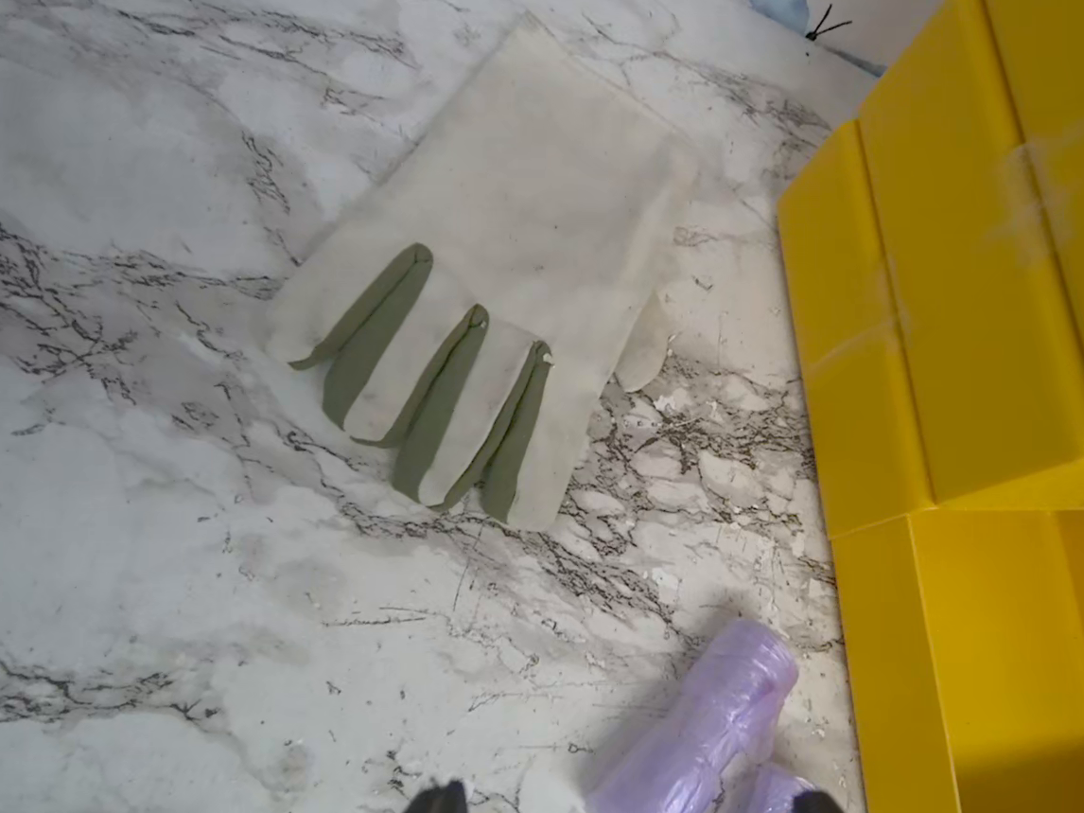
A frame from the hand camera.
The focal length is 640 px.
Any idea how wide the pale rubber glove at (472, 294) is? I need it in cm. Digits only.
13.8
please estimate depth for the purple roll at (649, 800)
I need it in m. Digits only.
0.246
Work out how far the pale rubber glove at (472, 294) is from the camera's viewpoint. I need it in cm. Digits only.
30.6
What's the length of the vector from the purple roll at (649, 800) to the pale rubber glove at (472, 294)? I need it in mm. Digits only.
221
